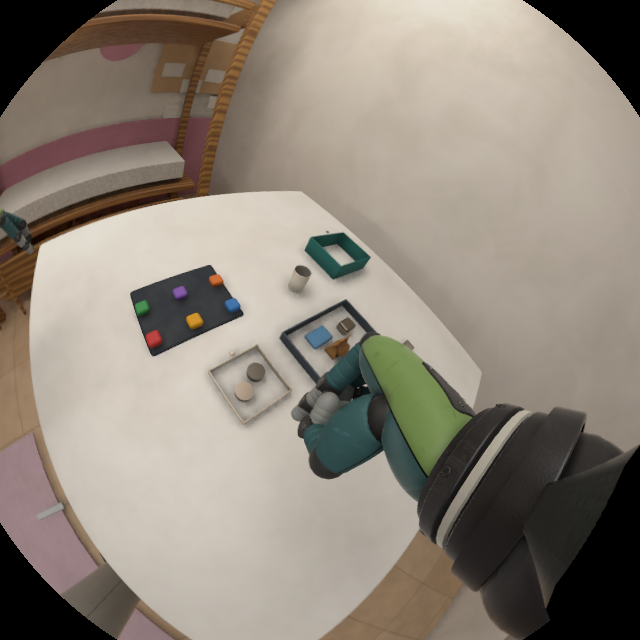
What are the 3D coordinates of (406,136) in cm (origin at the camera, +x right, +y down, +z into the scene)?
(36.0, -76.5, 68.7)

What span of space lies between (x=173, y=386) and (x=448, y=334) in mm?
864

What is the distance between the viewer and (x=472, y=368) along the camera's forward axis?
71.7cm

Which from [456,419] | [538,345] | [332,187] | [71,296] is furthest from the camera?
[332,187]

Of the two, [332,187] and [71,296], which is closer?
[71,296]

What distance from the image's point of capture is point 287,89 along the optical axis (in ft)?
2.910

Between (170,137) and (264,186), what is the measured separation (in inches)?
46.90

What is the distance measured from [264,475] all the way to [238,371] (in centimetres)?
19.1

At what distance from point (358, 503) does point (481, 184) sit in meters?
1.028

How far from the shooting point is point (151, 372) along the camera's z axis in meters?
0.317

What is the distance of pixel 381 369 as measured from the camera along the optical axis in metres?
0.104

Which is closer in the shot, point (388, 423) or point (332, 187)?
point (388, 423)

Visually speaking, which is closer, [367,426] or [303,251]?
[367,426]

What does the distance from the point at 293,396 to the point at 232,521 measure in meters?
0.255

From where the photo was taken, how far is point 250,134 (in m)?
1.238

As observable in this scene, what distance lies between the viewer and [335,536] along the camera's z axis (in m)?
0.267

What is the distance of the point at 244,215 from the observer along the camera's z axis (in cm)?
69.5

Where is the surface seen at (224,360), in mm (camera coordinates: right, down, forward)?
(-177, 75, 395)

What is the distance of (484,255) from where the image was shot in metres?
0.698

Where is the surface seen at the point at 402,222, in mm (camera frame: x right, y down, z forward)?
(357, -422, 883)

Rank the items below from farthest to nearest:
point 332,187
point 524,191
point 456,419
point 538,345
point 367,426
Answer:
point 332,187
point 538,345
point 524,191
point 367,426
point 456,419

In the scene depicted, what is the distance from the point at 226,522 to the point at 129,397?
25.5 centimetres

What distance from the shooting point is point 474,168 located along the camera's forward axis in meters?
0.580
